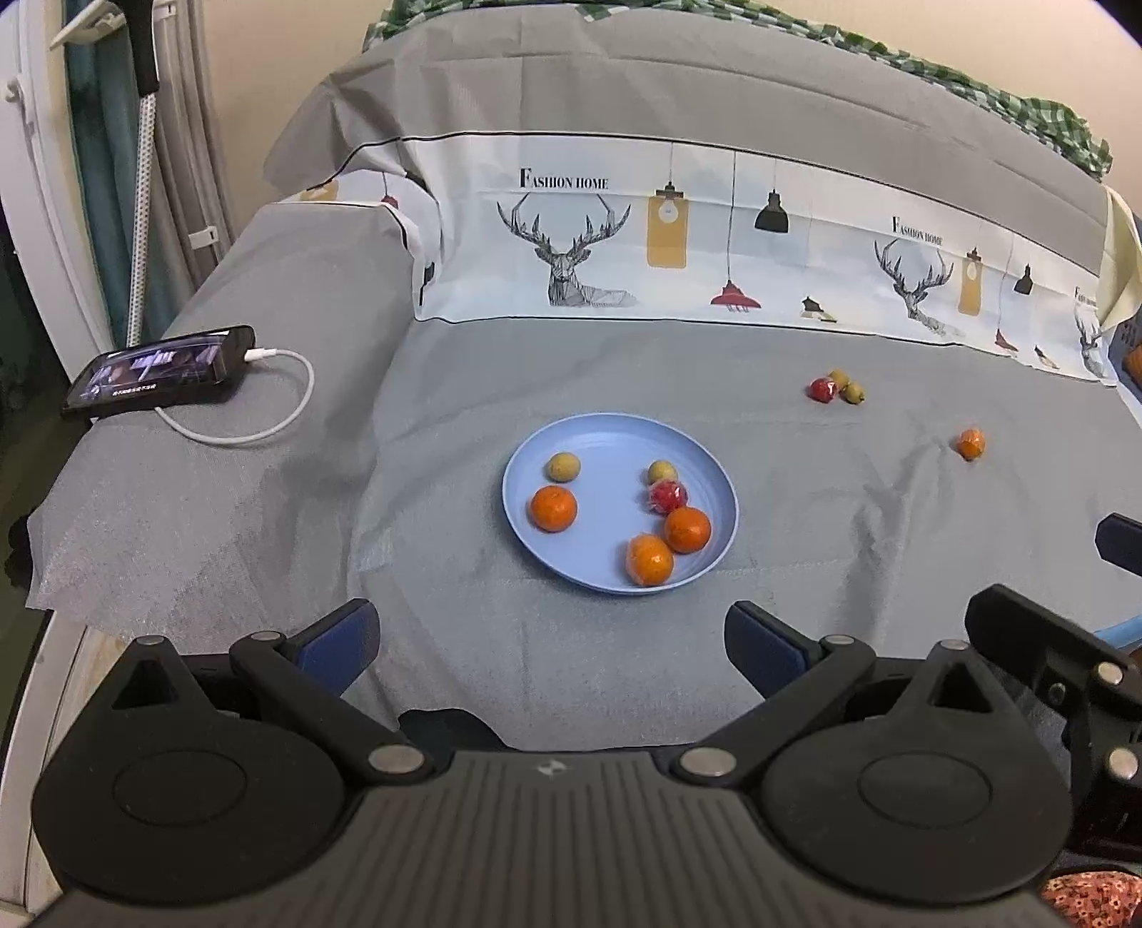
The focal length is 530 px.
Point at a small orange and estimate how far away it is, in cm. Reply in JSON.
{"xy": [687, 530], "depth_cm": 40.7}
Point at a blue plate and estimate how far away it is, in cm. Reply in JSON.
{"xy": [616, 446], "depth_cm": 49.5}
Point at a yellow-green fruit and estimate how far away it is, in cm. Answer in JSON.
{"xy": [564, 465], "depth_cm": 46.0}
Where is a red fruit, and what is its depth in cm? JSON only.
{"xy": [668, 494], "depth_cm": 43.7}
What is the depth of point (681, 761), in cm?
5.7
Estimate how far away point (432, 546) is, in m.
0.41
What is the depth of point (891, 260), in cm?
71.7
